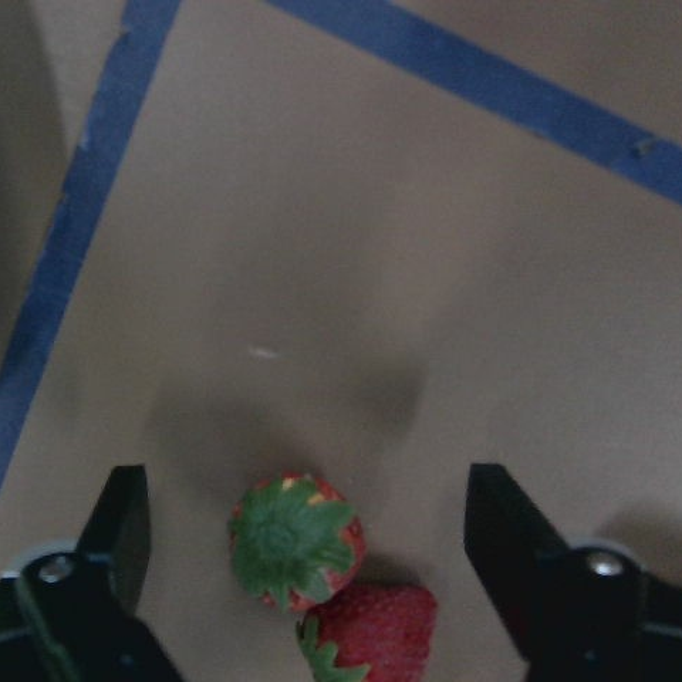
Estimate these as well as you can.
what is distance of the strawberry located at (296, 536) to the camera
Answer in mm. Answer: 141
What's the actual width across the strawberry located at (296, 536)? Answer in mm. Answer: 29
